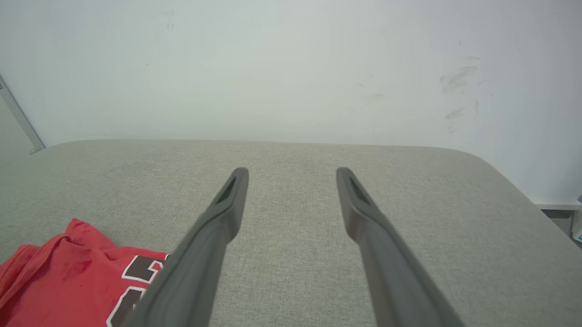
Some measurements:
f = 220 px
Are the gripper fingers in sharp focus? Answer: No, they look blurry.
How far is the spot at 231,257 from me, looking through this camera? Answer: 25.6 centimetres
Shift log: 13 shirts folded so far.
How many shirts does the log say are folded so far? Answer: 13 shirts
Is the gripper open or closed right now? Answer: It's open, with a clear gap between the two fingers.
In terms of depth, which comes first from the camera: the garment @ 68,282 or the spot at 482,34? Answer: the garment @ 68,282
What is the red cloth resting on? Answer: the grey table surface
